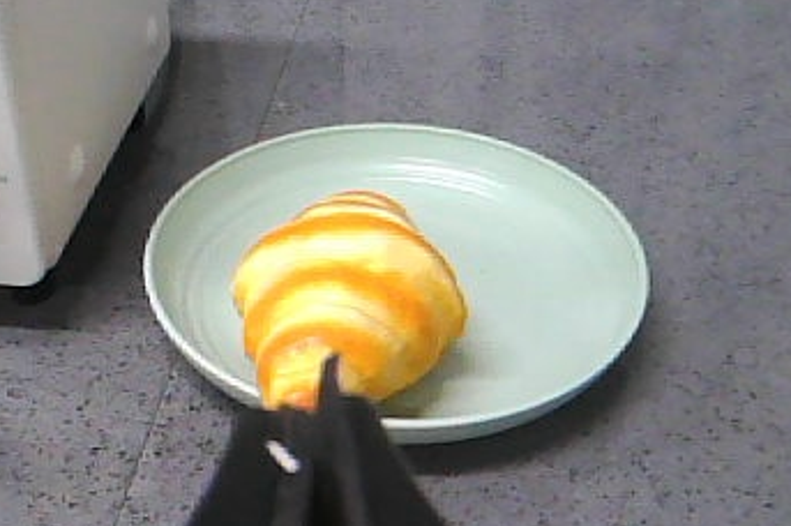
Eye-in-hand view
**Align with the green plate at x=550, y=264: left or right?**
Right

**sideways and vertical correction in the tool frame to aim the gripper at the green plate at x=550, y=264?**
Right 103 mm; down 126 mm

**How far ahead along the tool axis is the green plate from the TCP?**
331 mm

